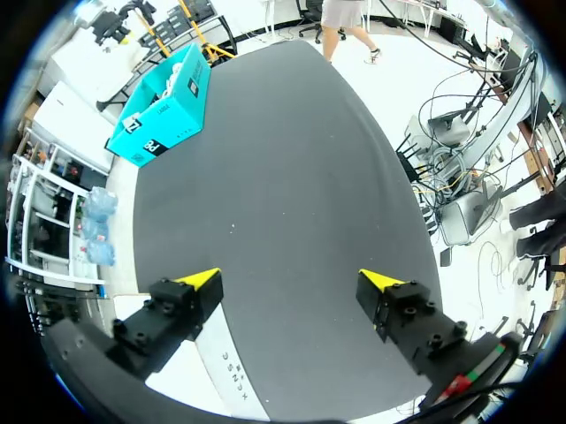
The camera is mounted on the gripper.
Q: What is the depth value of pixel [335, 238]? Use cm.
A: Somewhere near 30.5 centimeters.
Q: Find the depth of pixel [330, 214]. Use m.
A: Maybe 0.318 meters.
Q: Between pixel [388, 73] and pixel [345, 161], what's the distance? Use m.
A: Straight line: 1.791 meters.
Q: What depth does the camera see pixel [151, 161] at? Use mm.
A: It's 467 millimeters away.
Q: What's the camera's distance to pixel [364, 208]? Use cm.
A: 30.8 centimeters or so.
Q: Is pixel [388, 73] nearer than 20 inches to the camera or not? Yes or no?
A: No
